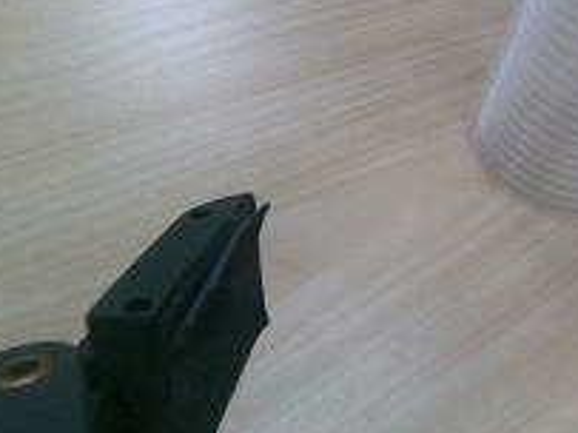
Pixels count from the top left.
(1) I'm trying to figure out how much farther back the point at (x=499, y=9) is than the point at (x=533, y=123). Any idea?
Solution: Looks like 10.2 centimetres.
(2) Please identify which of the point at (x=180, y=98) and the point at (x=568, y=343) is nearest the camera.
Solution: The point at (x=568, y=343).
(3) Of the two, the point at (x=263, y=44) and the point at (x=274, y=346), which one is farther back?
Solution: The point at (x=263, y=44) is further away.
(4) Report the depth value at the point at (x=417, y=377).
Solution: Roughly 17.5 centimetres from the viewpoint.
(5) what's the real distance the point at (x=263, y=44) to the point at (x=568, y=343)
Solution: It's about 17.1 centimetres.
